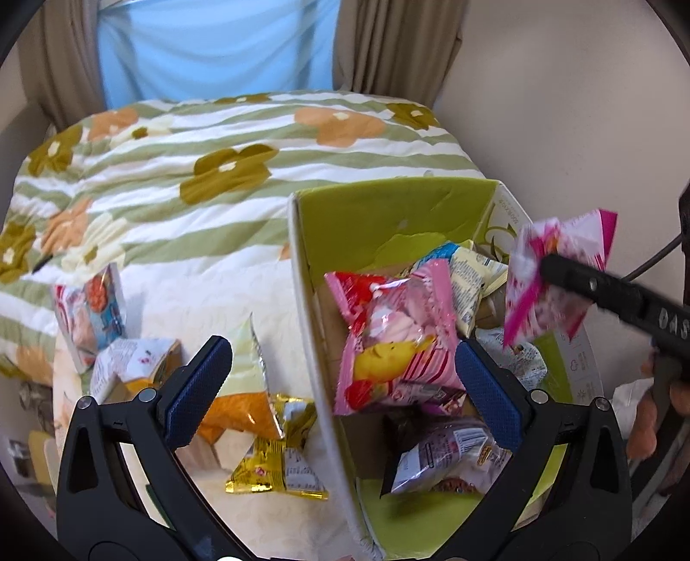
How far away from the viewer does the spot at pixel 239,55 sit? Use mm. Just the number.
865

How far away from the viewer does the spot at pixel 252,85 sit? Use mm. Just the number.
1008

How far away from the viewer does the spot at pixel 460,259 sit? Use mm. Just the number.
224

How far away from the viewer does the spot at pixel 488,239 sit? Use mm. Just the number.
316

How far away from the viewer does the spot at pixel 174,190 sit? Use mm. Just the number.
623

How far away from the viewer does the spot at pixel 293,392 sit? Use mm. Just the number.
255

